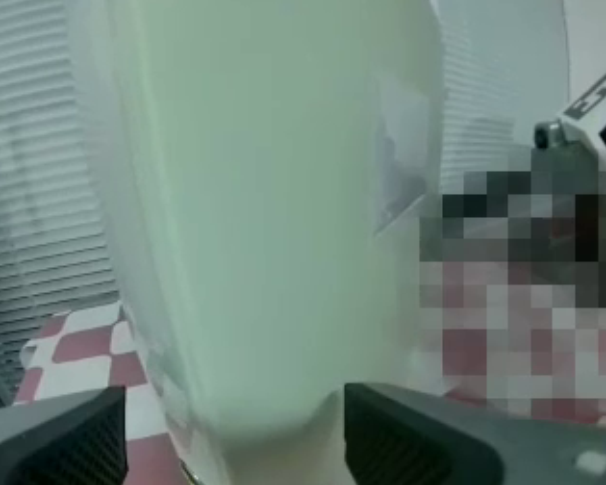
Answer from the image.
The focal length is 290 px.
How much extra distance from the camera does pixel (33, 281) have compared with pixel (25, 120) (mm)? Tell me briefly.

Estimated 69 mm.

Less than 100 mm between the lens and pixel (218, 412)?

yep

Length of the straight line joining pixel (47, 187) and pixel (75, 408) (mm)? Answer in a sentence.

It comes to 480 mm.

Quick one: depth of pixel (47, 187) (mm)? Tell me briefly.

Maybe 351 mm.

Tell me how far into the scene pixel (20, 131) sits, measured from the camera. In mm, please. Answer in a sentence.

I'd say 304 mm.

